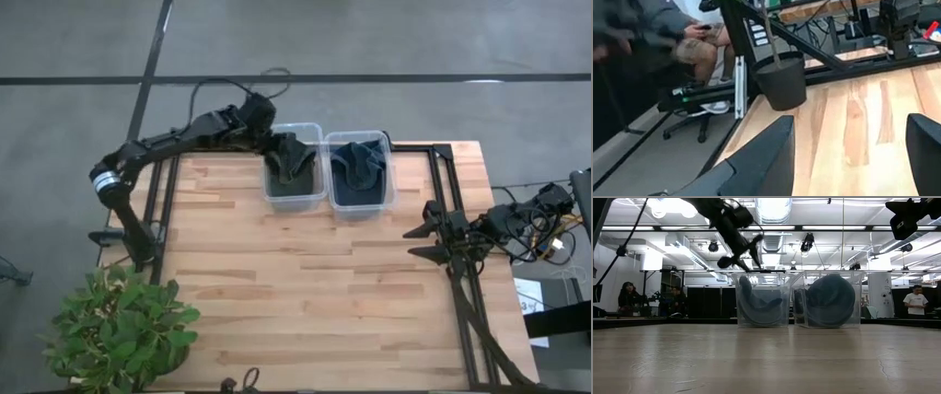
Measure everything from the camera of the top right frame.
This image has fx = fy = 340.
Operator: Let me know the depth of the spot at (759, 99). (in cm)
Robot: I'd say 84 centimeters.
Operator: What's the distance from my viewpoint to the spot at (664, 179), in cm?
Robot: Roughly 222 centimeters from the viewpoint.
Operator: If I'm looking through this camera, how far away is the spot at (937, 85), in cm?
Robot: It's about 63 centimeters away.
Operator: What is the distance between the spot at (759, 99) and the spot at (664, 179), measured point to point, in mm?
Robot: They're about 1581 millimeters apart.
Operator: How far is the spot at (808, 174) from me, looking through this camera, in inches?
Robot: It's roughly 20 inches from the lens.
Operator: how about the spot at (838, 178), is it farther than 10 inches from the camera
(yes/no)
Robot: yes
